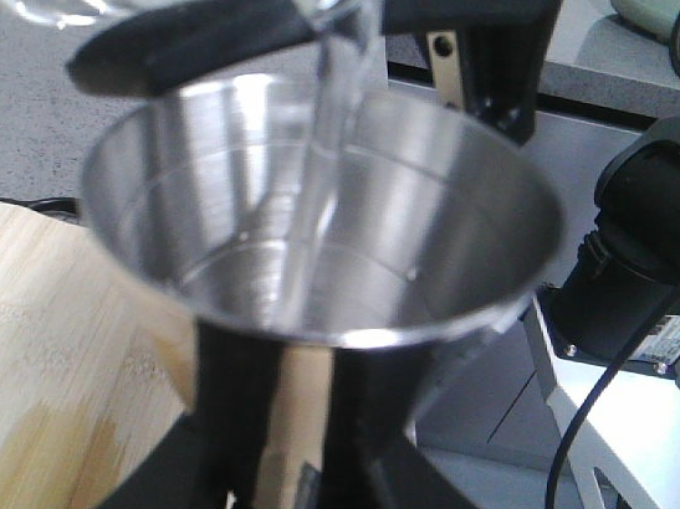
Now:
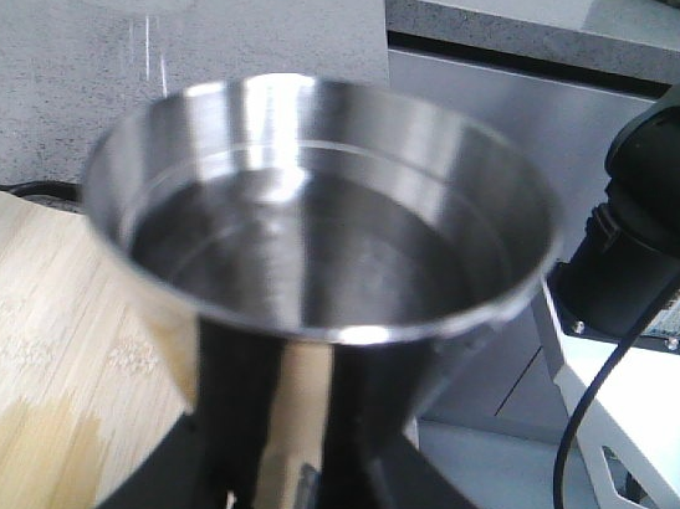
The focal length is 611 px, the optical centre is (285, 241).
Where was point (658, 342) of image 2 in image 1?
[647, 366]
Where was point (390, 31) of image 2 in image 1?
[390, 62]
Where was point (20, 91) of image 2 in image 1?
[36, 111]
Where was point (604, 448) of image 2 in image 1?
[595, 469]
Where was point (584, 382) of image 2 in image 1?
[576, 403]
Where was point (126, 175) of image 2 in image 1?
moved
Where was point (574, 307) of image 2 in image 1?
[566, 331]
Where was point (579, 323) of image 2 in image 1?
[572, 346]
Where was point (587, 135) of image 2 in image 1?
[579, 165]
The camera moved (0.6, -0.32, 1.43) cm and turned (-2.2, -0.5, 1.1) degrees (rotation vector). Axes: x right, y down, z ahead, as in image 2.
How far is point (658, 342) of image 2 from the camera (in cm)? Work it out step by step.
In image 1: (647, 366)
Lens distortion: small
Without the rotation = (647, 366) rotated by (2.2, 0.5, -1.1) degrees = (654, 335)
Disparity in y = 335 - 342 = -7 px, too small to triangulate
Depth by eye: about 49.5 cm
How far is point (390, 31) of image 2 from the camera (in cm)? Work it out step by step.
In image 1: (390, 62)
Lens distortion: small
Without the rotation = (390, 62) rotated by (2.2, 0.5, -1.1) degrees = (393, 34)
Disparity in x = 393 - 390 = 3 px, too small to triangulate
Depth by eye: about 71.0 cm
